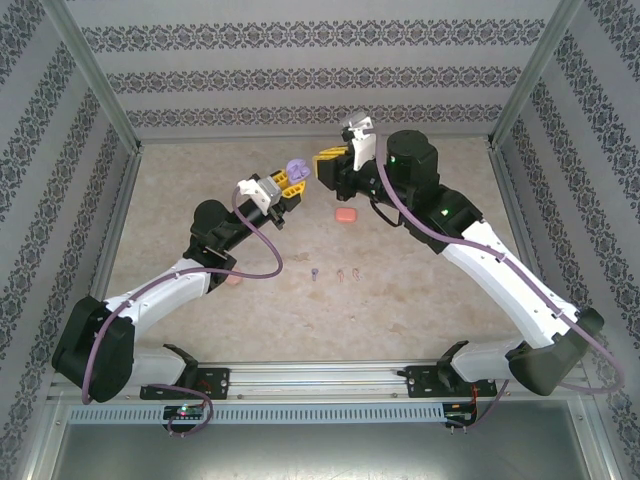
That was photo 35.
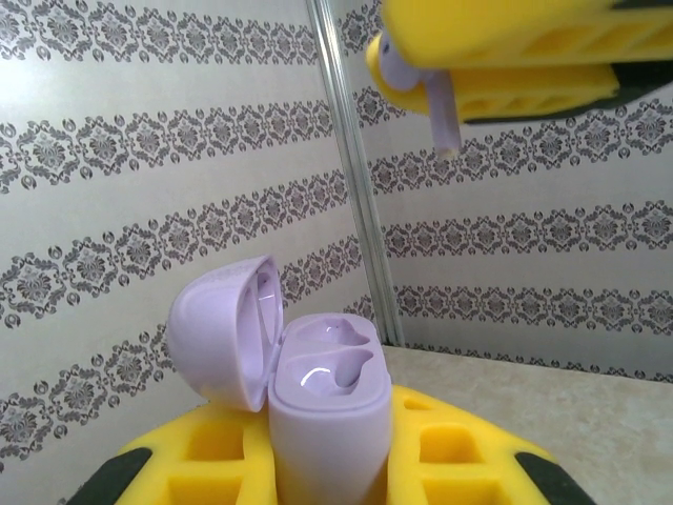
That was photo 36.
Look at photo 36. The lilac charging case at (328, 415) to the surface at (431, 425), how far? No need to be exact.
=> 2 centimetres
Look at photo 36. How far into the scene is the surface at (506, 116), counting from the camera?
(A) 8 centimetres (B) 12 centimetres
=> B
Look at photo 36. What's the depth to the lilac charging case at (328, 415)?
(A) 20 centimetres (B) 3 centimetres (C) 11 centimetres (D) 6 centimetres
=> D
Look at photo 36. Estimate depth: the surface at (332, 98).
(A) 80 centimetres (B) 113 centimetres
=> A
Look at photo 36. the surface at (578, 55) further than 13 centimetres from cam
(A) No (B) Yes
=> A
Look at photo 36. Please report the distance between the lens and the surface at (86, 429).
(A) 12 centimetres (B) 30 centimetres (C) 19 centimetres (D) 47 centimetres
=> D
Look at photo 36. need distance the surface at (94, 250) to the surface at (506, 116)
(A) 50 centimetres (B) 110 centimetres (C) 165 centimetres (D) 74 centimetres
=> A
